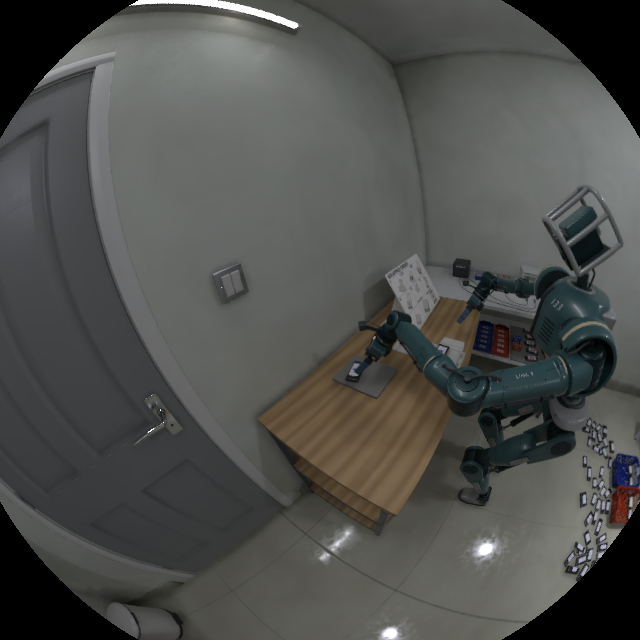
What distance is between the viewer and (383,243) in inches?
43.84

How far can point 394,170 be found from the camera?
1.090 meters

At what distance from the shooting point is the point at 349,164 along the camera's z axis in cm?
79.1

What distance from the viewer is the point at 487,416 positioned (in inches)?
30.59

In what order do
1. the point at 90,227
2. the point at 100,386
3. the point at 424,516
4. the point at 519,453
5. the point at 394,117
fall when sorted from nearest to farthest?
1. the point at 90,227
2. the point at 100,386
3. the point at 519,453
4. the point at 424,516
5. the point at 394,117

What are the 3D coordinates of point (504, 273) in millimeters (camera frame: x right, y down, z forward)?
(1456, -367, 1298)

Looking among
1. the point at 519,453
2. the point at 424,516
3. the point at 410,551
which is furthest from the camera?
the point at 424,516

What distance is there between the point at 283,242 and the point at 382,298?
2.429ft

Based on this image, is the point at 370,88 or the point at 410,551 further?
the point at 370,88

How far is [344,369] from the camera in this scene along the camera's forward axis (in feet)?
2.704

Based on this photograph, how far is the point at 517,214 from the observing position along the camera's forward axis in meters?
1.020

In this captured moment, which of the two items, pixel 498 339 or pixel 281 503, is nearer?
pixel 281 503

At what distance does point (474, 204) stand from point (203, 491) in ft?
7.562

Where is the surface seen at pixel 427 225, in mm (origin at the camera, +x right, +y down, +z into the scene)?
(896, -788, 1585)

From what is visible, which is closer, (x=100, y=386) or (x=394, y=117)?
(x=100, y=386)

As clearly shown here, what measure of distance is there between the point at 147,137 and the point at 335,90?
2.780 ft

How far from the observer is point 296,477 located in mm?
963

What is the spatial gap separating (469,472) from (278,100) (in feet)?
5.186

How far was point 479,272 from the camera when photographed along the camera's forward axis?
1.342 metres

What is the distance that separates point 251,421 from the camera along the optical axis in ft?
2.260

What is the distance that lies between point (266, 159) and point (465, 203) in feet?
5.020

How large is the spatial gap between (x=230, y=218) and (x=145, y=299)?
0.965ft

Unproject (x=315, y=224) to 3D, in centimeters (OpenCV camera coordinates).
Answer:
(-1.6, -33.6, 73.1)
